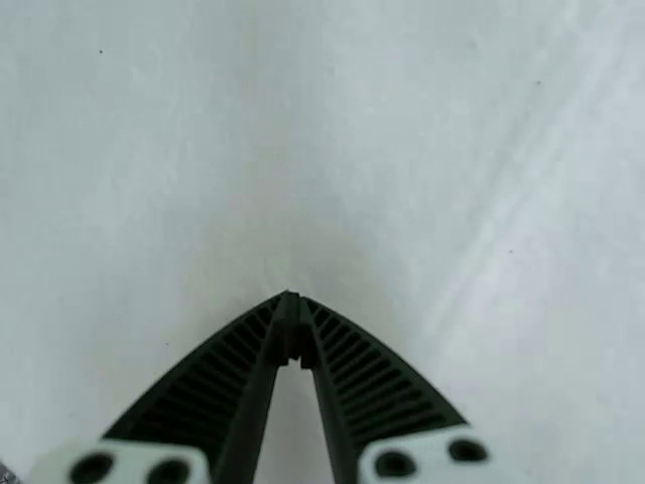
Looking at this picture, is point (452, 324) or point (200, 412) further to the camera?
point (452, 324)

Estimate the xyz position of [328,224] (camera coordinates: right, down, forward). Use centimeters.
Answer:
(0.2, -0.6, 14.9)

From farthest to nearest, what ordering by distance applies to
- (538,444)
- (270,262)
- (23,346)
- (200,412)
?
(23,346), (270,262), (538,444), (200,412)

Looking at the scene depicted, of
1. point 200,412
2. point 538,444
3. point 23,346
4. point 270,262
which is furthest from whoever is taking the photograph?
point 23,346

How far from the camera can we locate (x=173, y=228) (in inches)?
6.67

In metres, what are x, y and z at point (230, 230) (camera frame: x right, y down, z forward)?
(-0.032, -0.004, 0.161)

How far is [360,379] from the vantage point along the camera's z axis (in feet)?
0.311

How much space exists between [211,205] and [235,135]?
27 mm

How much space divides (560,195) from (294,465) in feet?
0.371

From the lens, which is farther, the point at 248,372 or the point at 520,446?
the point at 520,446

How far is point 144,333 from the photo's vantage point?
16.8 centimetres

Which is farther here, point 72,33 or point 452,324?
point 72,33

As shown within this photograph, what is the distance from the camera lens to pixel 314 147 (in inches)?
6.05

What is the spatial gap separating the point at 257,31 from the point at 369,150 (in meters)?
0.064

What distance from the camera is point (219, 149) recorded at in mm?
166

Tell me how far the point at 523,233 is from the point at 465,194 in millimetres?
20

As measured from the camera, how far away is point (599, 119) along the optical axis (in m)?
0.126

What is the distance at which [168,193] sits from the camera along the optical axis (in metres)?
0.172

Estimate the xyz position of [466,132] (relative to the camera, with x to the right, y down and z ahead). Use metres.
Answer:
(0.043, -0.033, 0.138)

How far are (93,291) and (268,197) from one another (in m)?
0.082

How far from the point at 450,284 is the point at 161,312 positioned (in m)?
0.103

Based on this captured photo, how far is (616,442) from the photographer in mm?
116

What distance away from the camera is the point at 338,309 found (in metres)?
0.145
